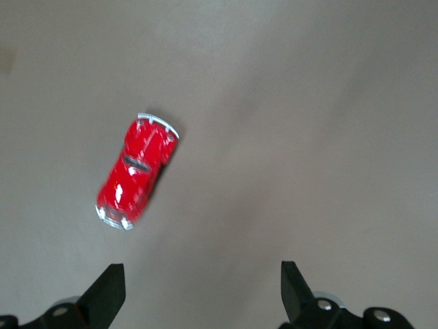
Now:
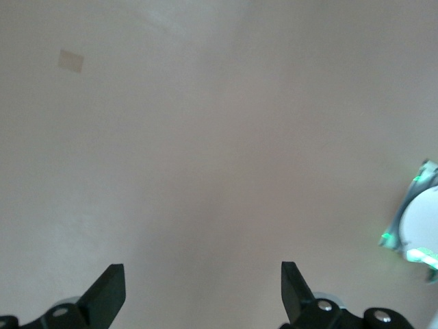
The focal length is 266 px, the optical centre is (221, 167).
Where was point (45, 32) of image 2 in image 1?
out of view
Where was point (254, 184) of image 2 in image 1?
[249, 270]
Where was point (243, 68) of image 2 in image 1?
[258, 100]
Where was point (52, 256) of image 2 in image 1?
out of view
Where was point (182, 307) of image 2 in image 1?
out of view
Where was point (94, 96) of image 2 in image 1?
[25, 111]
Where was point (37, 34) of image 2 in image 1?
out of view
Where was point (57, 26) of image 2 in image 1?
out of view
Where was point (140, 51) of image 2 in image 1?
[102, 55]
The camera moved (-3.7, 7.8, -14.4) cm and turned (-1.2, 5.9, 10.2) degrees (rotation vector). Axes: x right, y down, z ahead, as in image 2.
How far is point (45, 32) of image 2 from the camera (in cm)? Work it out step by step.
Same point in image 1: out of view, so can't triangulate
Depth: about 34.3 cm
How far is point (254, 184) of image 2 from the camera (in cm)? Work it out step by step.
Same point in image 1: (249, 270)
Lens distortion: small
With the camera's turn undone = (249, 270) rotated by (1.2, -5.9, -10.2) degrees = (239, 259)
Shift in y = 259 - 184 = 75 px
Pixels from centre = 259 - 167 = 92 px
Depth = (focal length * move down - pixels from centre * move ahead) / shift = (266 * 7.8 - 92 * (-14.4)) / 75 = (2074.8 - (-1324.8)) / 75 = 3399.6 / 75 = 45.3 cm
